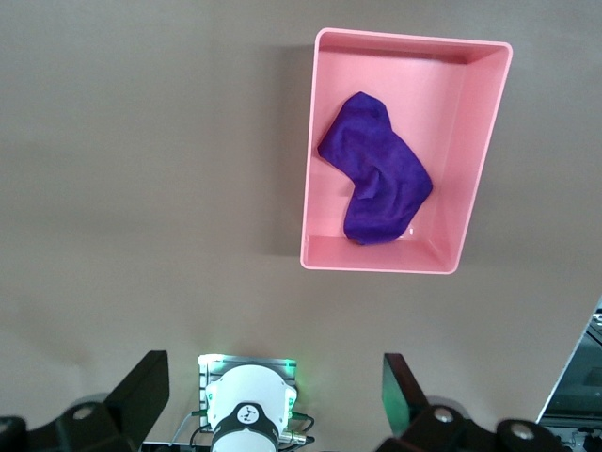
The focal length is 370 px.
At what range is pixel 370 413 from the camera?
2.656ft

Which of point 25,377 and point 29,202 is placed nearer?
point 29,202

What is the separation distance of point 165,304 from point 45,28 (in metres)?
0.465

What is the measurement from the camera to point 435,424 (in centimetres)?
10.0

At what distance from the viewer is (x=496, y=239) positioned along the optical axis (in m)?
0.645

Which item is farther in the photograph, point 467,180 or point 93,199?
point 93,199

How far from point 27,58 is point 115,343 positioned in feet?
1.668

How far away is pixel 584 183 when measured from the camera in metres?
0.606

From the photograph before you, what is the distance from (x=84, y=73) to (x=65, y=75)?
0.089 feet

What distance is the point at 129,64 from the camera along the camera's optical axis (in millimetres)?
514

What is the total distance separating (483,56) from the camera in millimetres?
479

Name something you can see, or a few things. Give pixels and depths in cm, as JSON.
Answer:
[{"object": "pink rectangular plastic bin", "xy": [475, 169], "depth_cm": 49.9}, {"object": "table", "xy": [141, 169], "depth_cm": 57.5}]

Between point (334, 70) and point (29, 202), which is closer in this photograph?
point (334, 70)

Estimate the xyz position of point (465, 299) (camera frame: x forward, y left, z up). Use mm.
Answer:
(694, -310, -139)

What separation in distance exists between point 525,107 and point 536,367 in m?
0.551

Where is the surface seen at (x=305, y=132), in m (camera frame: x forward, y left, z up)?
(0.562, -0.003, 0.147)

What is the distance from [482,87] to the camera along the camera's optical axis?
489mm

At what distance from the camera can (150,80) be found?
1.716ft
